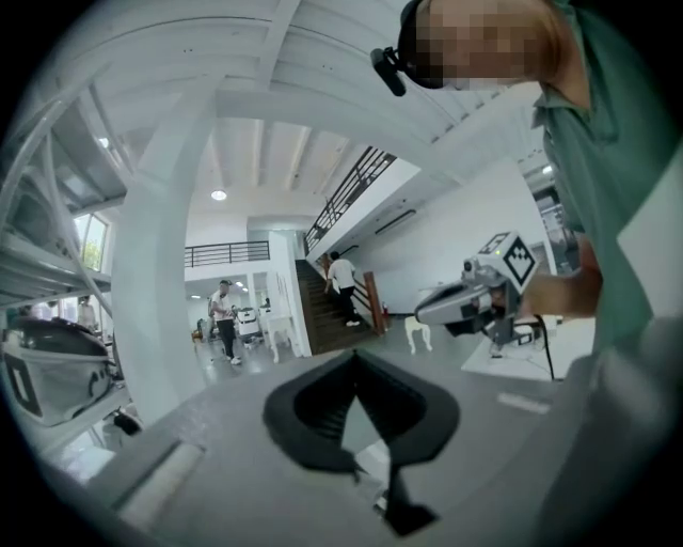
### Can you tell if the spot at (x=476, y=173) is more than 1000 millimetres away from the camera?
Yes

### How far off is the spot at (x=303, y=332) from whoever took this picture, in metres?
~2.393 metres

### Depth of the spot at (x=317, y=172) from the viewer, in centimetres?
~591.1 centimetres

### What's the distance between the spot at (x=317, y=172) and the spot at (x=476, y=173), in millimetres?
~5660 millimetres

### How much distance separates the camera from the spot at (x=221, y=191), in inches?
~161.8 inches

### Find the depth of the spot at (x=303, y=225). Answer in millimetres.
~7427 millimetres

